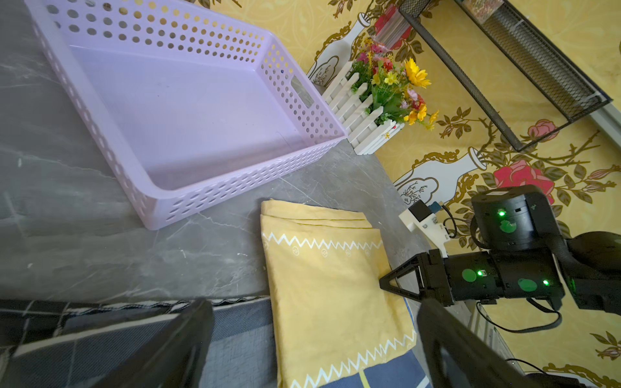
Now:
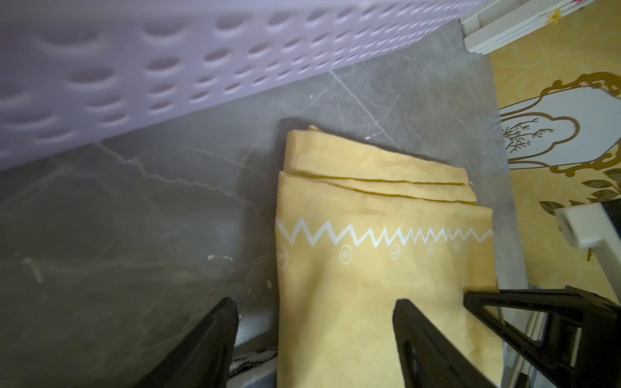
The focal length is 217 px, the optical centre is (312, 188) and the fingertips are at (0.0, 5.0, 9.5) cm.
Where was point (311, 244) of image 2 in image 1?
[277, 243]
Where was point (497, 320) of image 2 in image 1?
[397, 287]
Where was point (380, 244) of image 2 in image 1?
[313, 247]
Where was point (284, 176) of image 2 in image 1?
[262, 215]
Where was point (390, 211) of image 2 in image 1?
[315, 231]
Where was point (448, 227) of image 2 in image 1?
[357, 241]
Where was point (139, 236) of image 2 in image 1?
[213, 244]
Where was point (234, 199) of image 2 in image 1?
[245, 231]
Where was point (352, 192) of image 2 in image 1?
[294, 223]
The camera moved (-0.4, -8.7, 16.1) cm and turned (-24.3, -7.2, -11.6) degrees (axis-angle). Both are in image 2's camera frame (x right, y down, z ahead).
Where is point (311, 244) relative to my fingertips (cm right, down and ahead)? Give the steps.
In image 1: (277, 243)
Lens distortion: small
Without the rotation = (277, 243) rotated by (24.3, 7.2, 11.6) degrees = (304, 145)
Shift in y = 145 - 244 = -99 px
Pixels from centre = 145 - 188 = -43 px
Depth = (focal length * move down - pixels from centre * move ahead) / shift = (217 * (-8.7) - (-43) * 16.1) / (-99) = (-1887.9 - (-692.3)) / (-99) = -1195.6 / (-99) = 12.1 cm
Right of the camera ≈ 0.0 cm
Down from the camera ≈ 2.9 cm
Offset = (right, down, depth) - fingertips = (0.0, 2.9, 12.1) - (0.0, 5.0, 9.5) = (0.0, -2.1, 2.6) cm
Between the fingers? no
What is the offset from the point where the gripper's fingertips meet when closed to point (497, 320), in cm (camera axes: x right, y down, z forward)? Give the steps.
In image 1: (397, 287)
Lens distortion: small
Without the rotation = (397, 287) rotated by (24.3, 7.2, 11.6) degrees = (407, 208)
Shift in y = 208 - 320 = -112 px
Pixels from centre = 208 - 188 = 20 px
Depth = (focal length * move down - pixels from centre * move ahead) / shift = (217 * (-8.7) - 20 * 16.1) / (-112) = (-1887.9 - 322) / (-112) = -2209.9 / (-112) = 19.7 cm
Right of the camera ≈ 16.9 cm
Down from the camera ≈ 11.3 cm
Offset = (right, down, depth) - fingertips = (16.9, 11.3, 19.7) - (0.0, 5.0, 9.5) = (16.9, 6.3, 10.2) cm
Between the fingers? no
